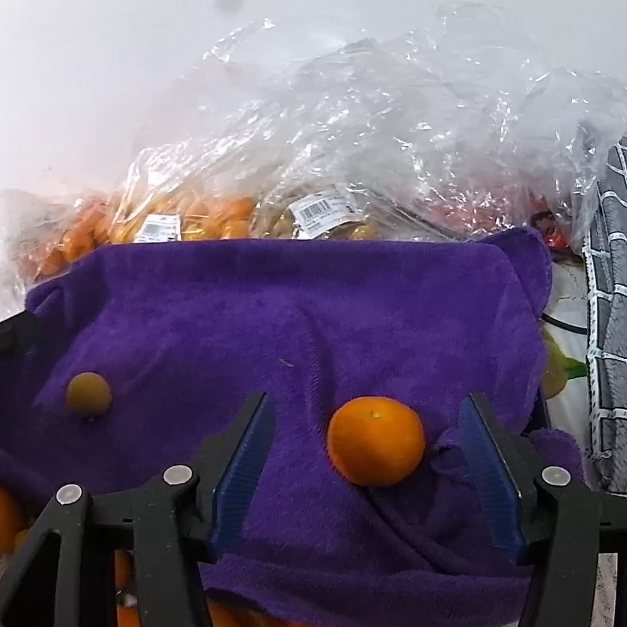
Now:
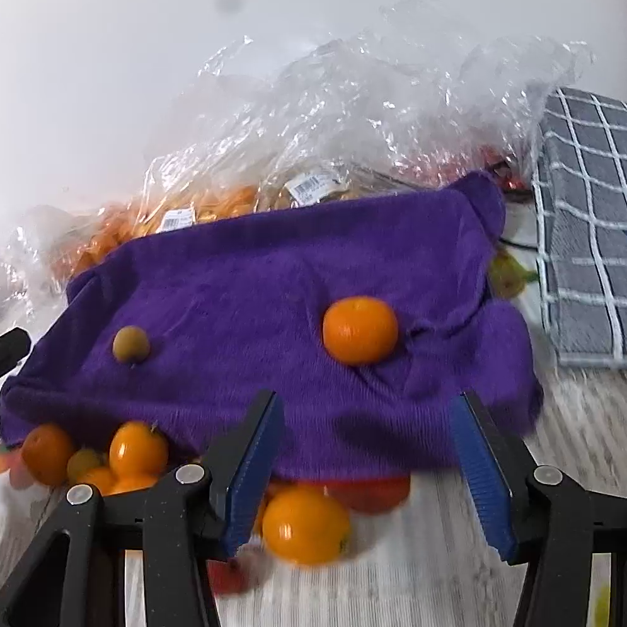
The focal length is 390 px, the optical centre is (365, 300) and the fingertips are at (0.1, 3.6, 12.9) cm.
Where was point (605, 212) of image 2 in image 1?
out of view
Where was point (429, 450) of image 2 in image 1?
[450, 616]
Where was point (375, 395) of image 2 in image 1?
[388, 530]
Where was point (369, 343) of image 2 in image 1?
[386, 461]
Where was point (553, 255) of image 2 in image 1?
[607, 353]
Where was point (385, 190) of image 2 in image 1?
[410, 232]
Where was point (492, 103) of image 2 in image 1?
[554, 147]
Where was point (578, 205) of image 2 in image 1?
out of view
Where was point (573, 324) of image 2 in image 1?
out of view
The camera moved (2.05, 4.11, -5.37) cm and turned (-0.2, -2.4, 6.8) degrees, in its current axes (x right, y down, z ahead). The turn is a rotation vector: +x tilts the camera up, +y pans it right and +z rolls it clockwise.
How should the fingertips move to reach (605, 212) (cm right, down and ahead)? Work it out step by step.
In image 1: out of view, so can't triangulate
Depth by eye ≈ 24.7 cm
Right of the camera ≈ 18.0 cm
Down from the camera ≈ -6.7 cm
From the fingertips = (right, down, depth) − fingertips = (18.0, -6.7, 24.7) − (0.1, 3.6, 12.9) = (17.9, -10.3, 11.8) cm
Between the fingers? no
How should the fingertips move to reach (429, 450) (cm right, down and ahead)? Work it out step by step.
In image 1: (450, 616)
Lens distortion: too large to triangulate
Depth by eye ≈ 14.7 cm
Right of the camera ≈ 2.6 cm
Down from the camera ≈ 6.0 cm
From the fingertips = (right, down, depth) − fingertips = (2.6, 6.0, 14.7) − (0.1, 3.6, 12.9) = (2.5, 2.4, 1.8) cm
Between the fingers? no
